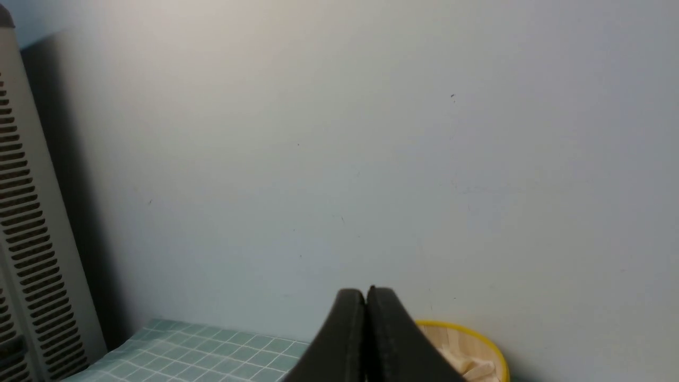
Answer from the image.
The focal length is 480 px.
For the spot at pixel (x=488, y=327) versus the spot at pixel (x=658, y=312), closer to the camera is the spot at pixel (x=658, y=312).
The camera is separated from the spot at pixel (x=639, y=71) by 0.503 meters.
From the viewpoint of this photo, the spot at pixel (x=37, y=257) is 1.014 meters away.
